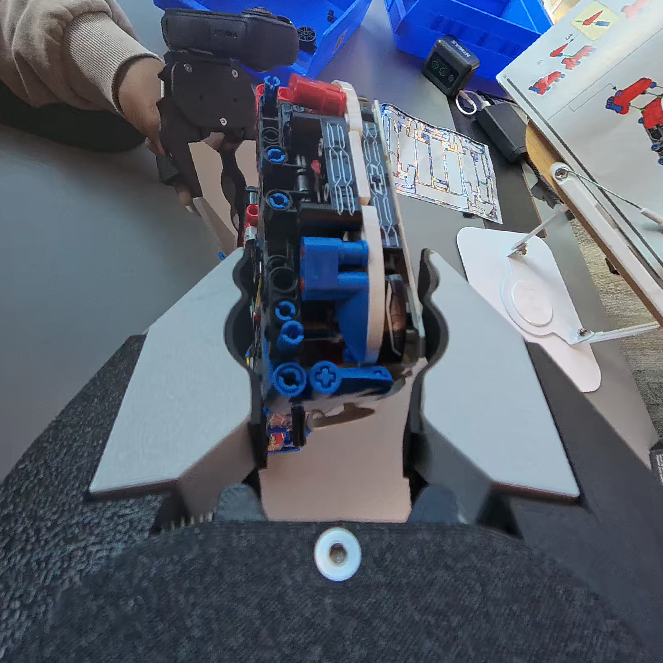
The point at <427, 39> sits deeper in the scene than the point at <65, 455>, by 509 millimetres.
Looking at the point at <575, 488> and the sticker sheet at <437, 166>, what sits nearer the lens is the point at <575, 488>.
Taking depth into account, the sticker sheet at <437, 166> and the point at <151, 223> are 393 millimetres apart.
The range from the camera to the point at <378, 12> is 621 millimetres.
Seen from the camera, the point at <352, 362> lies at a depth of 115 millimetres.
Seen from the camera, the point at <151, 223> lies at a depth of 363 millimetres.
Along the camera's viewing axis, the point at <236, 46> is 222 millimetres out.
